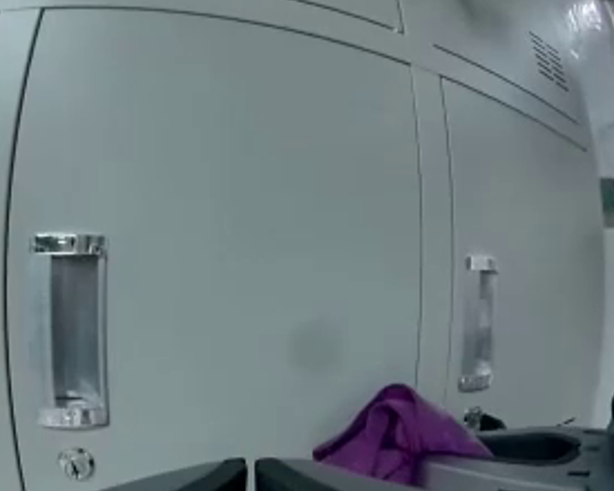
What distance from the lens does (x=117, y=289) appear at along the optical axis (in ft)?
0.512

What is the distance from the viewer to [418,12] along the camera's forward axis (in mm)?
274

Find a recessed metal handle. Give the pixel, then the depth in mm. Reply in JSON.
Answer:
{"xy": [70, 326], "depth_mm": 143}

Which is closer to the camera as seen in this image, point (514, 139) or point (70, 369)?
point (70, 369)

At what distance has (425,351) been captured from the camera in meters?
0.231

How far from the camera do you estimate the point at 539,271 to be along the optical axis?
0.298 meters

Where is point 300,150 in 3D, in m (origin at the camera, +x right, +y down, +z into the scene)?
(-0.003, -0.058, 0.208)

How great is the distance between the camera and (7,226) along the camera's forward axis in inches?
5.33

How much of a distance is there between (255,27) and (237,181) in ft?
0.360

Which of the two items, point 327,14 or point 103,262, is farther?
point 327,14

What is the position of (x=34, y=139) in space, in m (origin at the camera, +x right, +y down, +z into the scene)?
(-0.143, -0.064, 0.146)

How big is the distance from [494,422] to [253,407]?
0.203 meters

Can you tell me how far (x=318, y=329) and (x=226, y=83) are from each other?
0.158 metres

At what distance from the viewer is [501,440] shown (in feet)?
0.612

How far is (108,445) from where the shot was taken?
0.142 meters

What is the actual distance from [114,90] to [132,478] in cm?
22.4

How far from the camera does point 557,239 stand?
317 millimetres

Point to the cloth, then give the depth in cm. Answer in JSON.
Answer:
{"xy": [398, 436], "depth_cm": 18.2}

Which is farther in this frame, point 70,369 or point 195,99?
point 195,99
